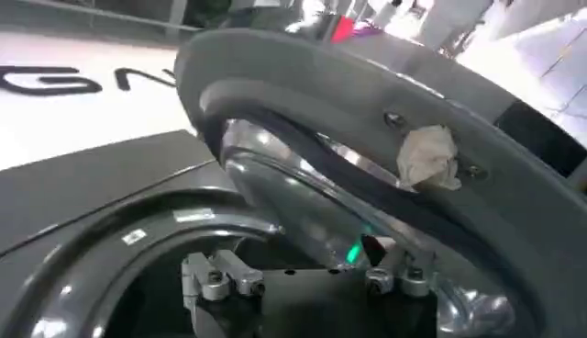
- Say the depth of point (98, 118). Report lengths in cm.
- 195.1 cm from the camera.
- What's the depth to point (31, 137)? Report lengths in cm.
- 154.7 cm, roughly.
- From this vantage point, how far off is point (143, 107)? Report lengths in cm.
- About 230.4 cm.
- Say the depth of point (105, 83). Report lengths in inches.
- About 92.5 in from the camera.
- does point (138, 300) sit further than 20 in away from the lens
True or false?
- False.
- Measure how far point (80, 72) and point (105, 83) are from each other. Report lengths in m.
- Approximately 0.204 m.
